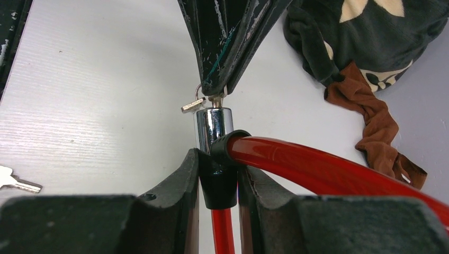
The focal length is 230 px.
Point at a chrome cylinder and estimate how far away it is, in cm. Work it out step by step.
Pixel: (214, 125)
Edge pixels: (195, 132), (233, 128)
Size in the image = sqrt((233 - 195)^2 + (132 - 128)^2) = 38 px
Real size: about 2.3 cm
Depth = focal length * real size / size in the image = 230 * 2.3 / 38 = 13.9 cm
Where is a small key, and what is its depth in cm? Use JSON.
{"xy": [10, 181], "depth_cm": 18.8}
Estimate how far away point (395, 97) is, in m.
0.58
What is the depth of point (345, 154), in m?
0.45
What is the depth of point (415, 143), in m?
0.53
